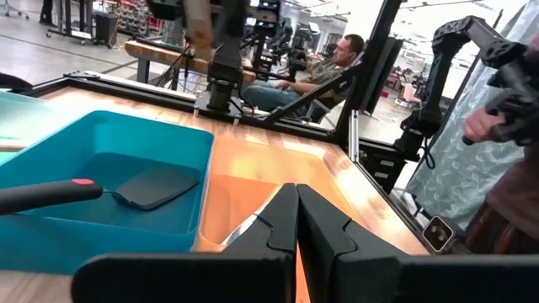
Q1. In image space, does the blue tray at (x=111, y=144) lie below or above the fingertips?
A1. The blue tray at (x=111, y=144) appears above the fingertips in the shot.

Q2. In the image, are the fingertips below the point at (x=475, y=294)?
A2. No.

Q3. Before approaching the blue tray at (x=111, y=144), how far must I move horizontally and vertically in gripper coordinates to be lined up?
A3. Shift 276 mm left and 83 mm down.

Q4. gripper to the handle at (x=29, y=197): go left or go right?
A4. That's left.

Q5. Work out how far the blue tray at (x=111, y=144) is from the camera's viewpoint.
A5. Somewhere near 448 mm.

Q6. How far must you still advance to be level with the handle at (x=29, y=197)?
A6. About 90 mm along the axis.

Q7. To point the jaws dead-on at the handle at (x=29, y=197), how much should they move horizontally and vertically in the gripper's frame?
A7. Move 201 mm left and 49 mm down.

